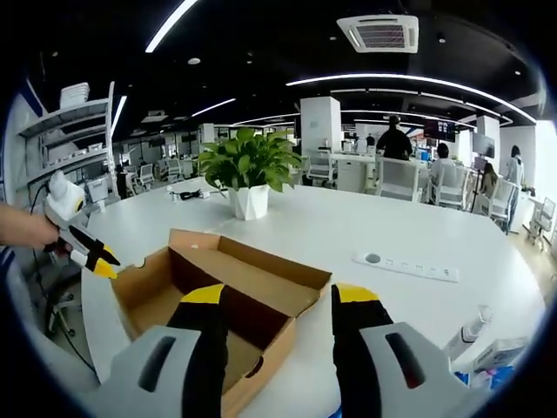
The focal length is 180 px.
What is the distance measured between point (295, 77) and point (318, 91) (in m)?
1.45

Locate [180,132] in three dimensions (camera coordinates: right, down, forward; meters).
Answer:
(-3.731, -2.764, 5.783)

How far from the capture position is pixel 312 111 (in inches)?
209.13

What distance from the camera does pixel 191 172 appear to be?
5562 mm

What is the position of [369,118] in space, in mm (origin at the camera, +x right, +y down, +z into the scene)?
(3077, -3006, 5258)

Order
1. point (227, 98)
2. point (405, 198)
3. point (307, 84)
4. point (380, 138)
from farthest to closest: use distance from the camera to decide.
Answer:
point (227, 98)
point (307, 84)
point (380, 138)
point (405, 198)

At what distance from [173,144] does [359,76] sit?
632.6cm

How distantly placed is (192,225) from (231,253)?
0.30 metres

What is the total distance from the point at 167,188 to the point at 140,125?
5944 mm

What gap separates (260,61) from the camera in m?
2.77

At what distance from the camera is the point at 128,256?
0.42 meters

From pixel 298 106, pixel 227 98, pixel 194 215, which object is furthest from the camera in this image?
pixel 298 106

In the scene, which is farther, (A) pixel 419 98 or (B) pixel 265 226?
(A) pixel 419 98

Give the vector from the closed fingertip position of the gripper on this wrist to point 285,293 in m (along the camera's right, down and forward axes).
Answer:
(-0.003, 0.078, 0.133)

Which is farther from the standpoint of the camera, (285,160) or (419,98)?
(419,98)

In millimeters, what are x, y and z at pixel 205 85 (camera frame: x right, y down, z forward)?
(-1822, -2967, 3539)

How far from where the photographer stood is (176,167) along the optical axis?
5.41 m

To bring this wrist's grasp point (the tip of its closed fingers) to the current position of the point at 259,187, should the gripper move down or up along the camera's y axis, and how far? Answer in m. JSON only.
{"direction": "up", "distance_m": 0.119}

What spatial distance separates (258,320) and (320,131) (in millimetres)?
5871

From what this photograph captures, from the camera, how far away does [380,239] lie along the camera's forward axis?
0.48m

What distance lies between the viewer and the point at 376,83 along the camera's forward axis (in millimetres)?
3596

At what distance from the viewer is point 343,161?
3.02m

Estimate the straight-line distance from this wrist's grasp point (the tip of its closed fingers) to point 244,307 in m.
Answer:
0.14

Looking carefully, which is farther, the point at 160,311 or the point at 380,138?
the point at 380,138

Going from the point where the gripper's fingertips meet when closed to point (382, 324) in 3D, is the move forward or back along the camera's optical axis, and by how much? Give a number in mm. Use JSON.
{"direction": "back", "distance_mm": 72}

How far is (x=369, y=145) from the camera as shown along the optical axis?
476.0 centimetres

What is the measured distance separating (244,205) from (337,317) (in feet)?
1.94
